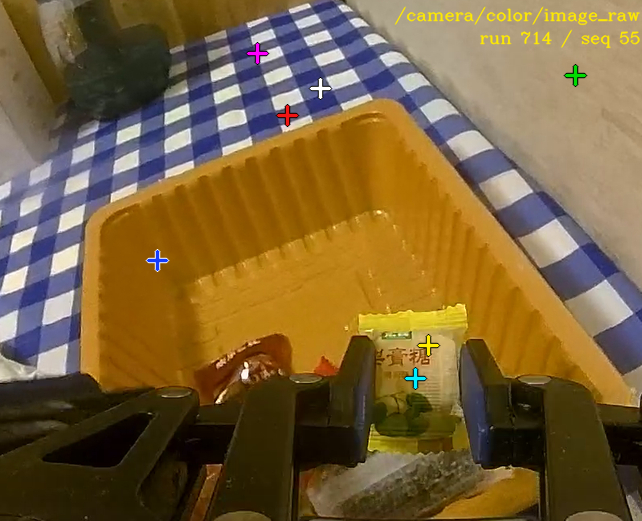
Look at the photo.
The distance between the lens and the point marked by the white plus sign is 0.535 metres.
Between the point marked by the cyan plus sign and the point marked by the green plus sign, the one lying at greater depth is the point marked by the green plus sign.
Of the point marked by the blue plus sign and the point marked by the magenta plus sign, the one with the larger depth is the point marked by the magenta plus sign.
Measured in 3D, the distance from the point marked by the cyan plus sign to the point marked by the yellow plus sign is 0.009 metres.
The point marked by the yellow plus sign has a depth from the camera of 0.145 metres.
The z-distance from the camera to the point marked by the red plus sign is 0.516 metres.
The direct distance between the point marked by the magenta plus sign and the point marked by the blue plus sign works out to 0.334 metres.
